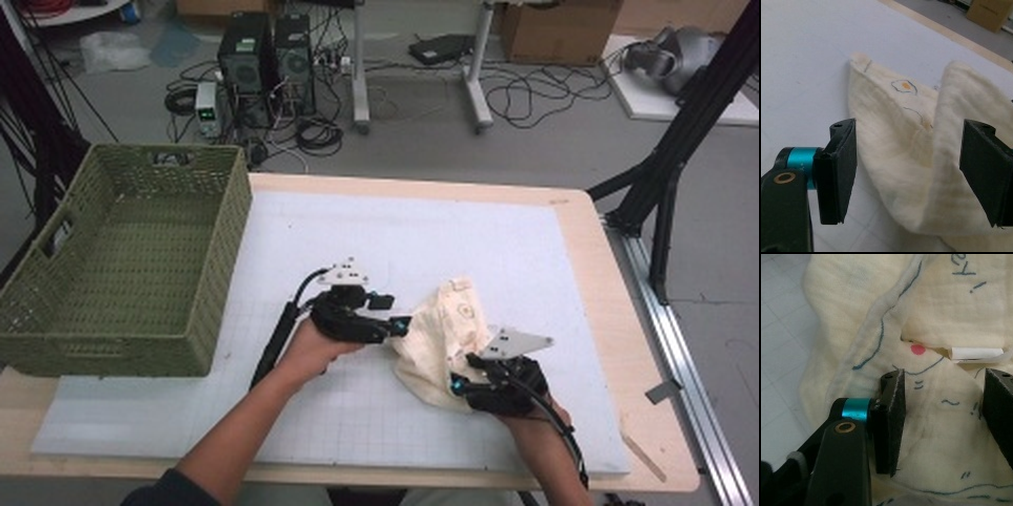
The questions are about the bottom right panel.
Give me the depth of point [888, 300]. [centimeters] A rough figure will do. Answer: Point [888, 300] sits about 11 cm away.
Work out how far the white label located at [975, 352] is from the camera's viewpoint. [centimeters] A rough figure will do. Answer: 11 cm from the camera.
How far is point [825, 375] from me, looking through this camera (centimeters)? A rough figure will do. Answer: I'd estimate 11 cm.
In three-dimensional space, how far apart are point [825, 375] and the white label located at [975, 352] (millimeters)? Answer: Around 72 mm.
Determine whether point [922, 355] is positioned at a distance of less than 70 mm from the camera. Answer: Nope
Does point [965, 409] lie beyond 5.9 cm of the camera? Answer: Yep
